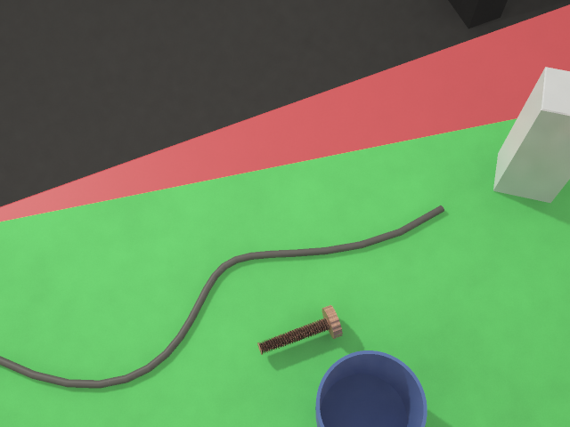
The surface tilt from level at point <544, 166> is 90 deg.
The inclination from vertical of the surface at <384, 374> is 4 deg.
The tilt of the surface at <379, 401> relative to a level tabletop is 0 deg.
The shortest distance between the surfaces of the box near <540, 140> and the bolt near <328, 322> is 17.2 cm.
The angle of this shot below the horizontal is 64 deg.
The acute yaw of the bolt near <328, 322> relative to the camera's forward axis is 70 deg.
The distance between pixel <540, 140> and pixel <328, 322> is 20.0 cm.
